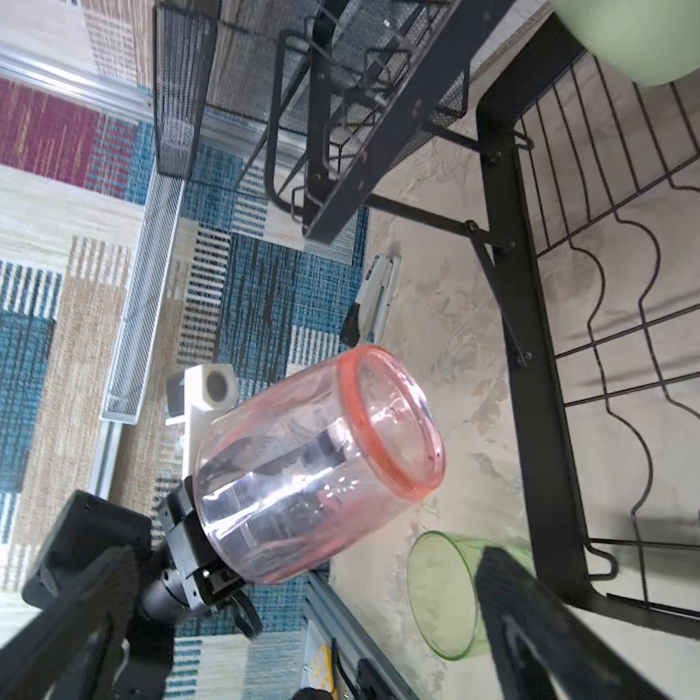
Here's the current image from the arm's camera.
If this were one lens of a stereo pair, which would show the larger disparity between left and right images: the pale green mug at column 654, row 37 or the translucent pink tumbler? Return JSON.
=> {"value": "the translucent pink tumbler"}
Applying a synthetic depth-of-field filter focused right near the lens, which would lose more detail, the translucent pink tumbler or the pale green mug? Return JSON.
=> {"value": "the pale green mug"}
Which has fewer pixel columns between it and the image's left edge: the pale green mug or the translucent pink tumbler? Return JSON.
=> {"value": "the translucent pink tumbler"}
A graduated filter darkens the photo progressively toward its top edge. Which of the translucent pink tumbler or the pale green mug gets darkened more? Return JSON.
=> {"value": "the pale green mug"}
Suppose the image is a map with north at the top. Is the pale green mug north of the translucent pink tumbler? Return JSON.
=> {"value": "yes"}
If I'm facing the camera, should I look to my right or left of the translucent pink tumbler to find the pale green mug? Return JSON.
=> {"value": "left"}
